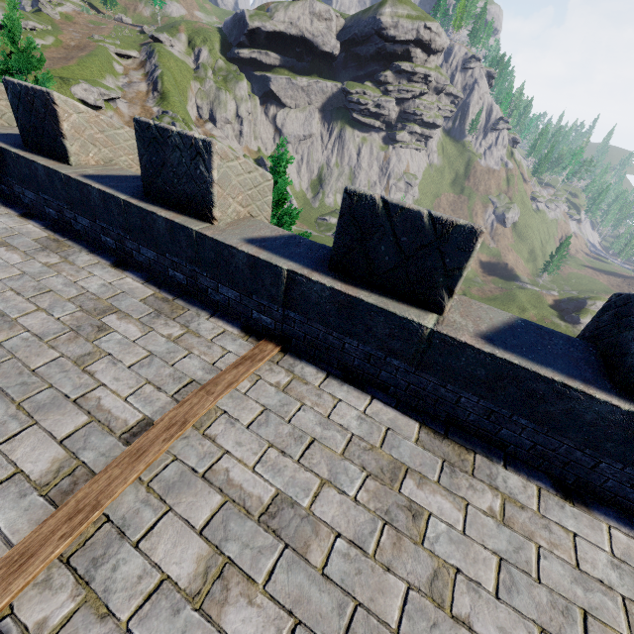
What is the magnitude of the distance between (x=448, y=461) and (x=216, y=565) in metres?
2.20

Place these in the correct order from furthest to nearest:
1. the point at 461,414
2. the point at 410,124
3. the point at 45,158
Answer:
the point at 410,124 > the point at 45,158 > the point at 461,414

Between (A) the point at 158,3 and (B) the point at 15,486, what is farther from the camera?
(A) the point at 158,3

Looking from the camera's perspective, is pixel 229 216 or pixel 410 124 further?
pixel 410 124

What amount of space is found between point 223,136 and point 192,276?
237 feet

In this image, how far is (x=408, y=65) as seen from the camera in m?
69.5

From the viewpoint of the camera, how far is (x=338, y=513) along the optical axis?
2537mm

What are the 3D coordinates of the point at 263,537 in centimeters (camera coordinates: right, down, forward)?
(-39, 161, 231)

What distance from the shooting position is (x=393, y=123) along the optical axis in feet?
254

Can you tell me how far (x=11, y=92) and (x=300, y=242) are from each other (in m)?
5.26

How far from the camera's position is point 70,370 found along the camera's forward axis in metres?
3.20

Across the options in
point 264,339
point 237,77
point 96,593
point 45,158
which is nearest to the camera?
point 96,593

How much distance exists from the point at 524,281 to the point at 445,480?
3575 inches

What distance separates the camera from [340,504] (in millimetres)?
2592

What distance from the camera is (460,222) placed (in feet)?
9.02

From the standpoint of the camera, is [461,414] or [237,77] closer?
[461,414]

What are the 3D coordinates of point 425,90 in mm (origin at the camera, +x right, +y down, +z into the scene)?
(25001, -52171, 73062)

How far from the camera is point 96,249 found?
5172 millimetres

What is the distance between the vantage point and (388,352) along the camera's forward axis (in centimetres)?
335

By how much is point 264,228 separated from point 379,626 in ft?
13.3

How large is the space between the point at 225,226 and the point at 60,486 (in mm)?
3096

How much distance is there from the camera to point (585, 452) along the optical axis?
2.85 metres

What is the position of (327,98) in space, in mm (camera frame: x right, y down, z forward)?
(2399, -50388, 73125)
